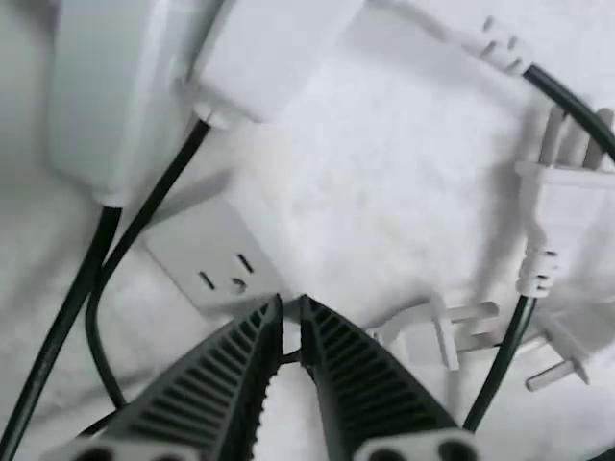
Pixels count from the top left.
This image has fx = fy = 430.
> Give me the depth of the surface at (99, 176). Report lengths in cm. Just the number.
8.5
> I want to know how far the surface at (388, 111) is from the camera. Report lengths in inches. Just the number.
4.3
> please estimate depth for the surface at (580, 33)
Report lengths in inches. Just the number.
3.9
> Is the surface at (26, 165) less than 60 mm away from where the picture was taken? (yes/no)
No.
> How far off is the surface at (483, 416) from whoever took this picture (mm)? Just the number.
146
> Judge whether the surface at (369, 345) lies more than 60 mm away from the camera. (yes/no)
Yes.
